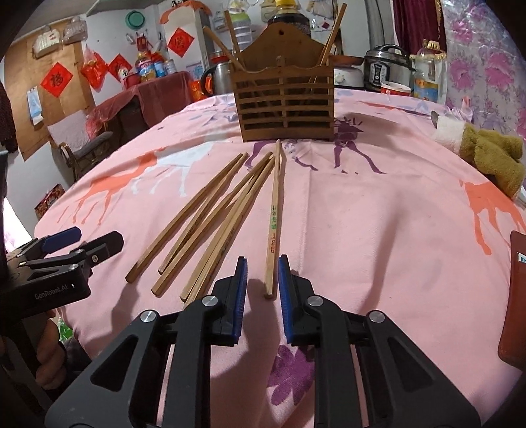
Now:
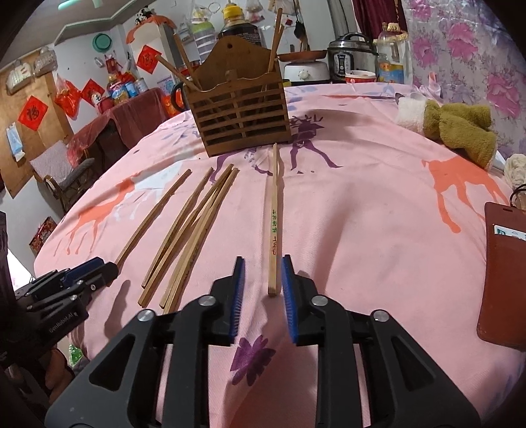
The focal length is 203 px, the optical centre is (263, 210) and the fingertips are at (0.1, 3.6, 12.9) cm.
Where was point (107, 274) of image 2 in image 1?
[112, 245]
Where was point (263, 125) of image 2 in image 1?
[306, 117]
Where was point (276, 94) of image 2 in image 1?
[324, 89]
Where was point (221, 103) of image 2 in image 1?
[265, 88]
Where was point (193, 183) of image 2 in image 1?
[225, 166]
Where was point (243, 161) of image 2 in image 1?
[282, 151]
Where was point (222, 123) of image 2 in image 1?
[264, 109]
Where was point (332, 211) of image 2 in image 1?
[386, 215]
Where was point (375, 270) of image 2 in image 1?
[421, 280]
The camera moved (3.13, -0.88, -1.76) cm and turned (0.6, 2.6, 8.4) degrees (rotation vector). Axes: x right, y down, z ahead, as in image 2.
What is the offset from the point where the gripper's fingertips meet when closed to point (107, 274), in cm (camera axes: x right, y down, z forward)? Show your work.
Match in image 1: (112, 245)
Lens distortion: too large to triangulate
Depth ≈ 14.9 cm
Right of the camera ≈ -15.4 cm
Down from the camera ≈ 6.3 cm
From the fingertips = (right, down, depth) − fingertips = (-15.4, 6.3, 14.9) − (0.1, 3.6, 12.9) = (-15.5, 2.7, 2.0) cm
If I closed now, would that point be between the fingertips? no
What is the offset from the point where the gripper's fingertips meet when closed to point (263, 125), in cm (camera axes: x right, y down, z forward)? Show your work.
Match in image 1: (306, 117)
Lens distortion: too large to triangulate
Depth ≈ 28.8 cm
Right of the camera ≈ 0.0 cm
Down from the camera ≈ -12.9 cm
From the fingertips = (right, down, depth) − fingertips = (0.0, -12.9, 28.8) − (0.1, 3.6, 12.9) = (-0.1, -16.5, 15.9) cm
If I closed now, would that point be between the fingertips? no
